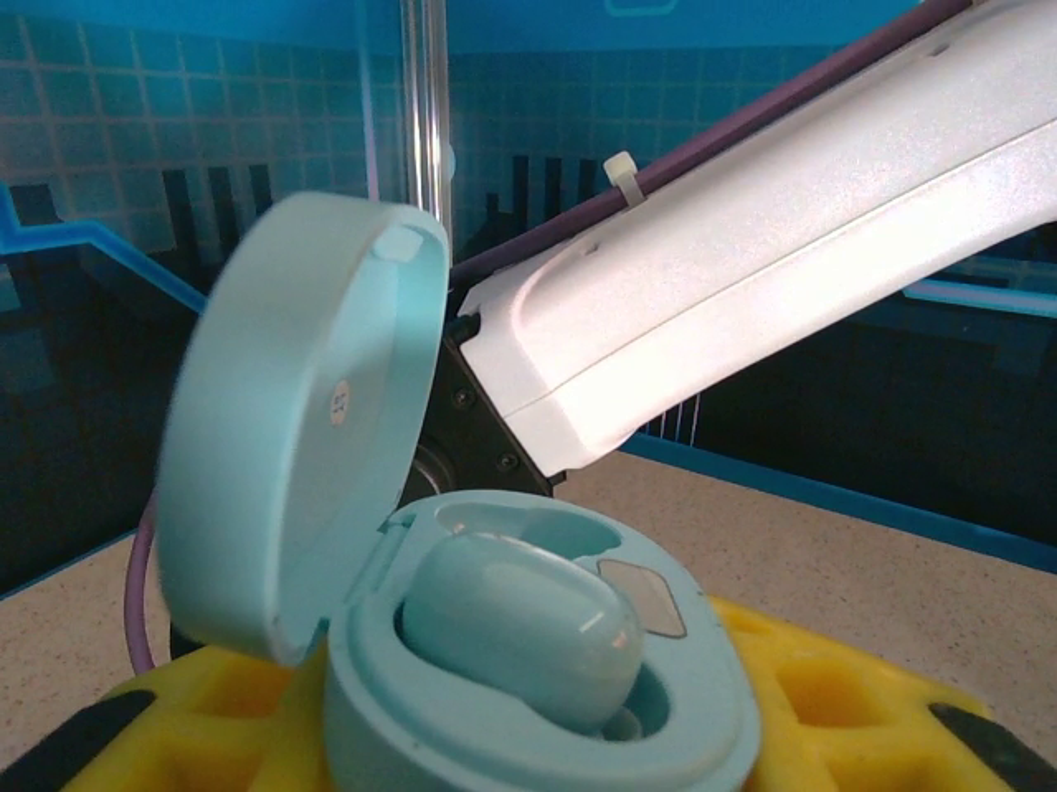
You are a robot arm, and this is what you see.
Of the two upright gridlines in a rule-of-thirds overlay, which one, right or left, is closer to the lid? left
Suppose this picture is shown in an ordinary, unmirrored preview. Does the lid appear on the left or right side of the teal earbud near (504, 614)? left
